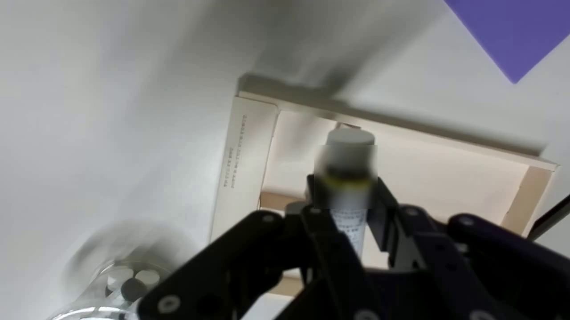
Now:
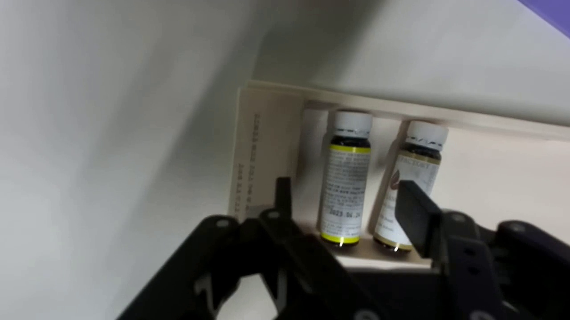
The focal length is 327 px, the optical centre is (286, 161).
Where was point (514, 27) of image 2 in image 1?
[456, 48]
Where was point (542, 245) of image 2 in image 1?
on the gripper
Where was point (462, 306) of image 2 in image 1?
on the gripper
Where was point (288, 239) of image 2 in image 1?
on the gripper
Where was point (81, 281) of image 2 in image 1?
[112, 171]
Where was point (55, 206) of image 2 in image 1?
[100, 115]
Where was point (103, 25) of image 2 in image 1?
out of view
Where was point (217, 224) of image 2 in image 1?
on the gripper
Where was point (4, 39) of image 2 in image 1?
out of view
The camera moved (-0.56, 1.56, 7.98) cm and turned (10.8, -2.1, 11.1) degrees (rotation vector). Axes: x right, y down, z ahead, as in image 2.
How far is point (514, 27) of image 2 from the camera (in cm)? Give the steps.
Same point in image 1: (456, 48)
Lens distortion: small
Corrected for the turn = (456, 48) rotated by (-10.8, 2.1, -11.1) degrees = (443, 82)
Disparity in x = 443 - 514 = -71 px
Pixels from centre = 443 - 286 = 157 px
Depth = (focal length · move right - pixels from centre · move ahead) / disparity = (327 · (-0.56) - 157 · 7.98) / (-71) = (-183.12 - 1252.86) / (-71) = -1435.98 / (-71) = 20.2 cm
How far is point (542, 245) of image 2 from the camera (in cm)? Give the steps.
Same point in image 1: it moves with the camera, so can't triangulate
Estimated depth ≈ 10.6 cm
